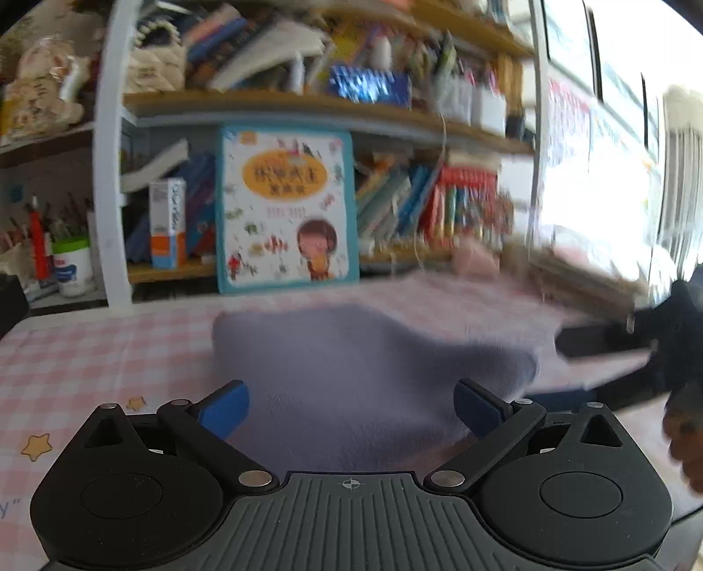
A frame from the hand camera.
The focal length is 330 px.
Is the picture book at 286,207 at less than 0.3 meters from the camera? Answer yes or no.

no

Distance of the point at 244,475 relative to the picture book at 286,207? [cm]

50.0

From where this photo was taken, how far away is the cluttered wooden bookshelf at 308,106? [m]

0.486

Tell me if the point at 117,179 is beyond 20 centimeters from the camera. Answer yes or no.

yes

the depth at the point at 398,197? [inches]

26.4

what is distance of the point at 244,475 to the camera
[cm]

6.1

